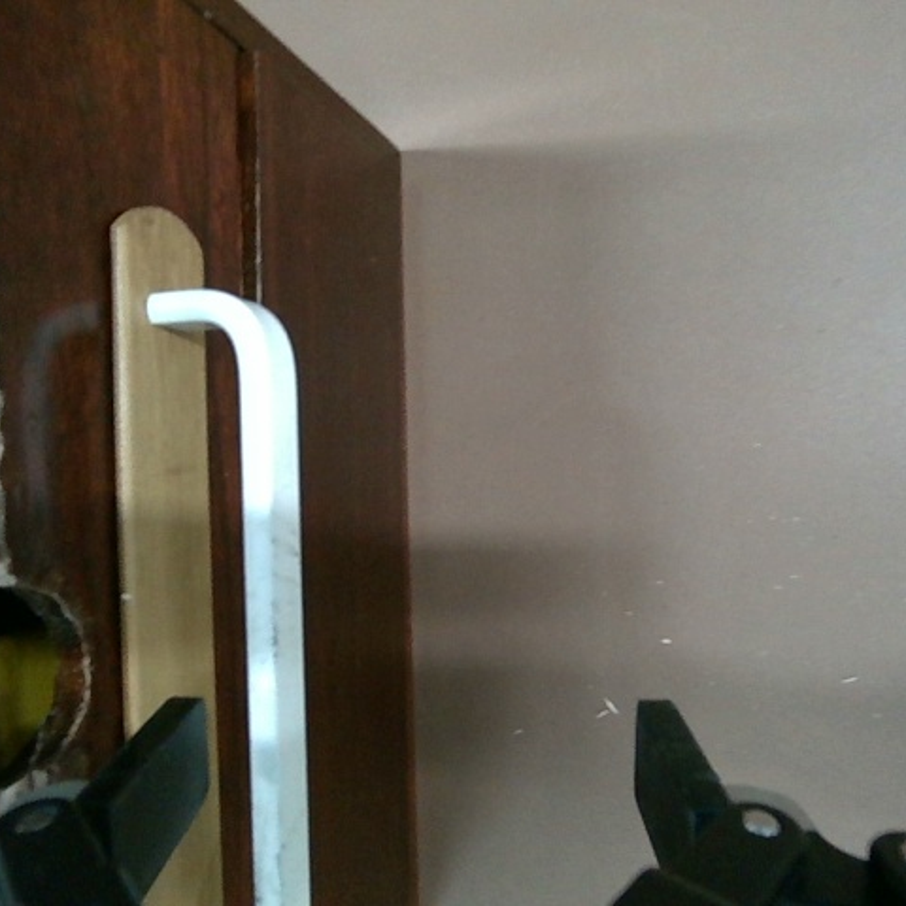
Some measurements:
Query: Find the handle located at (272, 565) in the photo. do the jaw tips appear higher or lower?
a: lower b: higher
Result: a
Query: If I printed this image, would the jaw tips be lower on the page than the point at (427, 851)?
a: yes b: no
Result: b
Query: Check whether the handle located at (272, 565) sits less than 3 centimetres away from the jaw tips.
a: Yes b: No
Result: b
